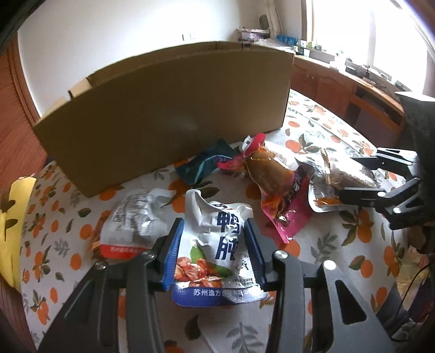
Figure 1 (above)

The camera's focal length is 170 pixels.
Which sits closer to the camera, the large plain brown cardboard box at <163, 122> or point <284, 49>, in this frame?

the large plain brown cardboard box at <163, 122>

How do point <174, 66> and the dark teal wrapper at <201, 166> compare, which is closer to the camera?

point <174, 66>

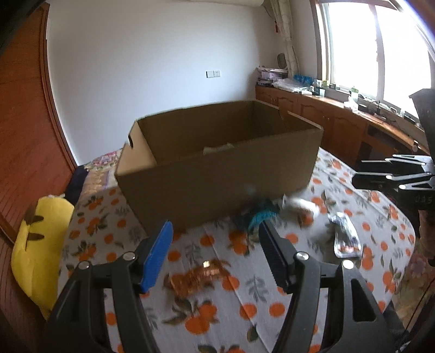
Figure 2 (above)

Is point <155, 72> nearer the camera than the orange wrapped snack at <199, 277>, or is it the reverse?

the orange wrapped snack at <199, 277>

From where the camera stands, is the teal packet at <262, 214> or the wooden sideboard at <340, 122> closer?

the teal packet

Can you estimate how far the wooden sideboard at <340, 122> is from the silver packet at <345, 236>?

approximately 1.325 m

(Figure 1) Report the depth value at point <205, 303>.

approximately 0.075 m

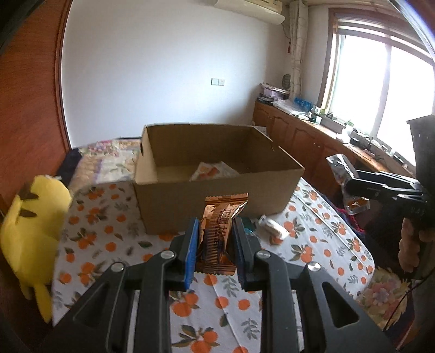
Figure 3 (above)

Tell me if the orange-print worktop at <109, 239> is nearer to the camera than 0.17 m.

no

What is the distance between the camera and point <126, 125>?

approximately 1.732 m

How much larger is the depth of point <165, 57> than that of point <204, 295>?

approximately 1.209 m

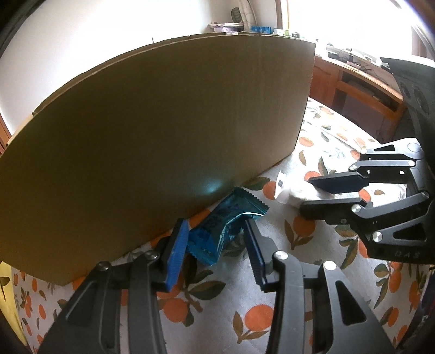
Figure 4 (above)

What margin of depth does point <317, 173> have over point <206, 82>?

approximately 0.089 m

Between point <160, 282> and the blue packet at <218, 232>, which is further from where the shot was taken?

the blue packet at <218, 232>

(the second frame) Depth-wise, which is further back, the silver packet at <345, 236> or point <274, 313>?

the silver packet at <345, 236>

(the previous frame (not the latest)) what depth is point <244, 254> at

approximately 0.078 m

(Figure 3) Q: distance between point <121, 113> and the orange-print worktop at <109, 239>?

approximately 1.863 m

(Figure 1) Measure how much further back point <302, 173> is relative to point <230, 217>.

approximately 0.044 m

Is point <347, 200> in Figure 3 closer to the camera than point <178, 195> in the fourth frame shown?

no

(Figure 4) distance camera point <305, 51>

approximately 0.078 m

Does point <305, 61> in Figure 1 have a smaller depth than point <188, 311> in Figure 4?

no

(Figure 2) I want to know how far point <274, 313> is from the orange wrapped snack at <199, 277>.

approximately 0.102 m

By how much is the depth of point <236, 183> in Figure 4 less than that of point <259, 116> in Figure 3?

1.939 m

